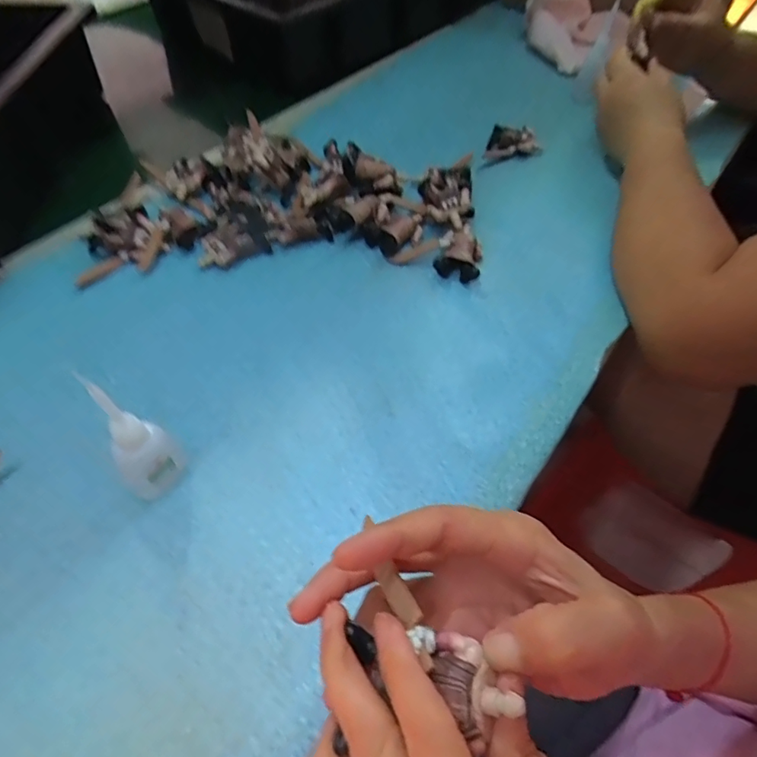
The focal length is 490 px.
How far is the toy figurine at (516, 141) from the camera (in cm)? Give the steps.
Opposite edges: (483, 156), (540, 146)
True span ≈ 6.2 cm
Apparent span = √((540 - 483)² + (156 - 146)²) = 58 px
Depth = focal length × true span / apparent span = 490 × 6.2 / 58 = 52.4 cm
